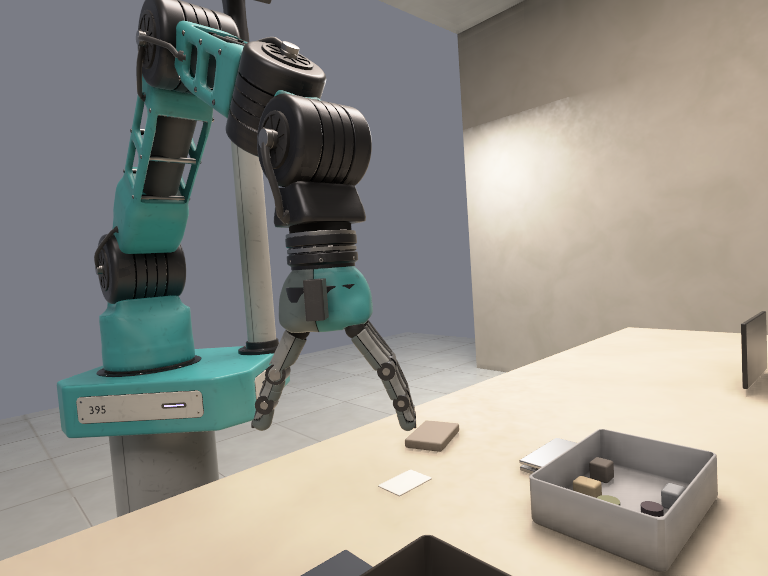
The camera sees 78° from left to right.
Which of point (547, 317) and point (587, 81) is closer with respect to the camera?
point (587, 81)

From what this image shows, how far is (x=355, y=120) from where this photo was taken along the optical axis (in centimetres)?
38.4

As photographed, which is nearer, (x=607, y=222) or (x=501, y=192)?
(x=607, y=222)

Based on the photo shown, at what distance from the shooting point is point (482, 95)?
4.130 meters

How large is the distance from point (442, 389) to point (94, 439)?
2.498 m

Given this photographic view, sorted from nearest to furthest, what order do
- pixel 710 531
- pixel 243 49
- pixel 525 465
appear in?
pixel 243 49 < pixel 710 531 < pixel 525 465

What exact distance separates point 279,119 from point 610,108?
3.632 m

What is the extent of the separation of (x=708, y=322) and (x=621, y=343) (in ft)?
7.112

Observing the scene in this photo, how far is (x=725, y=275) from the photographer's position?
295.3 cm

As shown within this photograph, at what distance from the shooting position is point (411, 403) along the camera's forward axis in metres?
0.405

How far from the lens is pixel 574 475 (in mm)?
565

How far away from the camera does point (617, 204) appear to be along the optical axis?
11.110 ft

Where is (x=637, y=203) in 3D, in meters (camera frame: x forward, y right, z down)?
(3.289, 1.761, -0.587)

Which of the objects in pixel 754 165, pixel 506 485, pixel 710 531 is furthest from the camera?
pixel 754 165

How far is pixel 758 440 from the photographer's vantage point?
2.177 feet

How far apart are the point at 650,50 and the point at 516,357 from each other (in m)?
2.466

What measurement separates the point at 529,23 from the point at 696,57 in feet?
4.274

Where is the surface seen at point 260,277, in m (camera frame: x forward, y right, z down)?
(0.862, -0.225, -0.019)

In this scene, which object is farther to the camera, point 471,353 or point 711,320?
point 471,353

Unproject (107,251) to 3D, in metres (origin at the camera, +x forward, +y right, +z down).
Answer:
(0.744, -0.435, -0.057)

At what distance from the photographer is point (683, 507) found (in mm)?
439

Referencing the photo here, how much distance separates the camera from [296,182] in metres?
0.368

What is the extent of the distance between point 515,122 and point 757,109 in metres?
1.623
